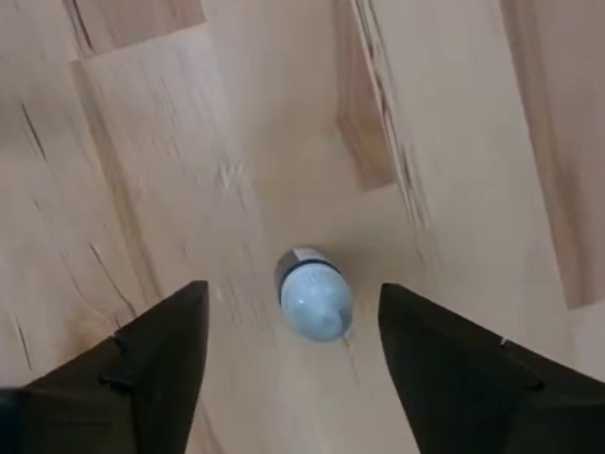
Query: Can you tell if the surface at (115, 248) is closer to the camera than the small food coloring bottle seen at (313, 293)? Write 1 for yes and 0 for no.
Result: 0
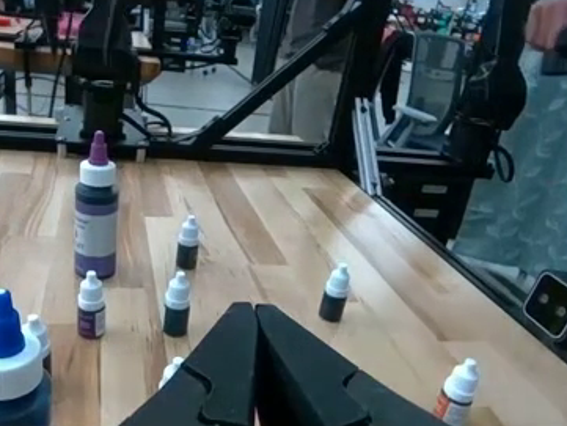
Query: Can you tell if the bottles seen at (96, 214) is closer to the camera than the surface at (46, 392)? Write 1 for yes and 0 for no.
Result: 0
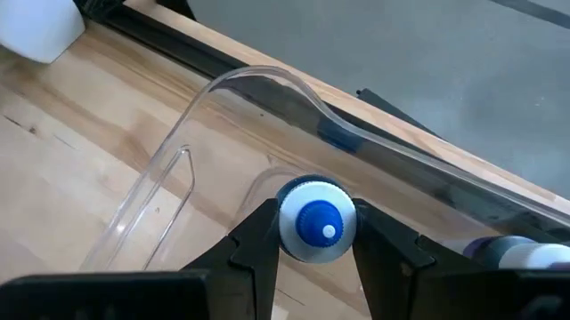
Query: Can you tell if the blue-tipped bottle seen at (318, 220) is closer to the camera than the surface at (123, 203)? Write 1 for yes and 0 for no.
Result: 1
